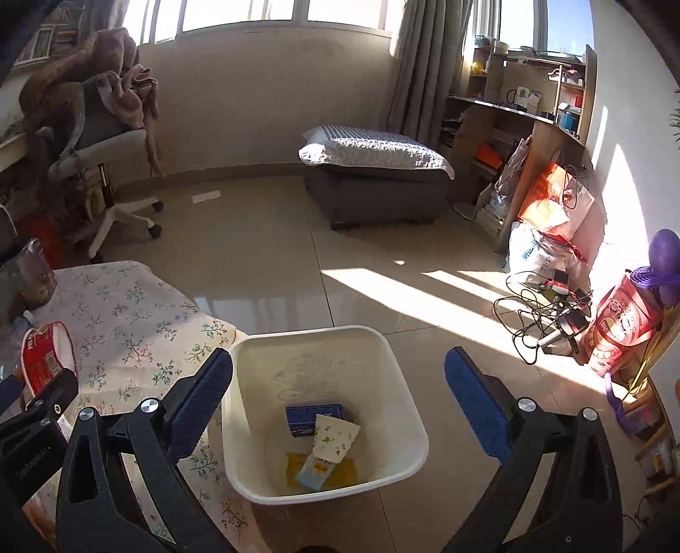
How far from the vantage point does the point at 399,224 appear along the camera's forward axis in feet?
4.014

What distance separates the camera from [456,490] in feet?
1.219

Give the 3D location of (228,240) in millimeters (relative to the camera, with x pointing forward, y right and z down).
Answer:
(994, -457, -154)

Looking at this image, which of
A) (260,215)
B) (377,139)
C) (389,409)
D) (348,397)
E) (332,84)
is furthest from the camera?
(332,84)

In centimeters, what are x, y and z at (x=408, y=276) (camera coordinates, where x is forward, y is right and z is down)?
(91.2, 24.2, -0.6)

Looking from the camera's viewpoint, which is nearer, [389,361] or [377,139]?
[389,361]

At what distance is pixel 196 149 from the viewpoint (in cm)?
141.0

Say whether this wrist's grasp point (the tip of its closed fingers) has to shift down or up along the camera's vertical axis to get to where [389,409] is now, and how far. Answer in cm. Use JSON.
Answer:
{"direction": "down", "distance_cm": 14.7}

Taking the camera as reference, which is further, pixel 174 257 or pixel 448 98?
pixel 448 98

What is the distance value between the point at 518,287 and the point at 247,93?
1.811 m

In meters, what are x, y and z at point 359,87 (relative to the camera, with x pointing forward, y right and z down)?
(1.357, 0.122, -1.224)

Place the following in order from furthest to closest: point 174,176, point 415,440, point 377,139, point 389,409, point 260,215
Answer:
point 174,176 → point 260,215 → point 377,139 → point 389,409 → point 415,440

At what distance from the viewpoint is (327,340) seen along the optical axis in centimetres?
36.5

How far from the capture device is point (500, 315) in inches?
31.11

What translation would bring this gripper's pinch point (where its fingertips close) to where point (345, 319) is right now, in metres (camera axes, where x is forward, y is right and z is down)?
(0.603, 0.013, 0.079)

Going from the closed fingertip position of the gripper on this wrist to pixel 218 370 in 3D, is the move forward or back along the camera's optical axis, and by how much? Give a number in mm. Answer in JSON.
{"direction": "back", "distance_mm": 37}

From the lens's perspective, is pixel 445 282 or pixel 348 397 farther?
pixel 445 282

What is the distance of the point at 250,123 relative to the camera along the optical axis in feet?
4.591

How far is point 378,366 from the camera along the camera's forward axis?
362 mm

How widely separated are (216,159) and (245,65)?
2.207 feet

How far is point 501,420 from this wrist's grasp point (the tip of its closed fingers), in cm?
8.5

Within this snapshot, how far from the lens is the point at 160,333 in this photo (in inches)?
12.28

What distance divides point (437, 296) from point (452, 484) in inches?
23.53

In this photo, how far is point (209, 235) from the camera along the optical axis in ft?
3.327

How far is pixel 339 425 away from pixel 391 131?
1.571 metres

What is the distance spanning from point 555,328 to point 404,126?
1392 millimetres

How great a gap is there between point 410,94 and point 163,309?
1.635 meters
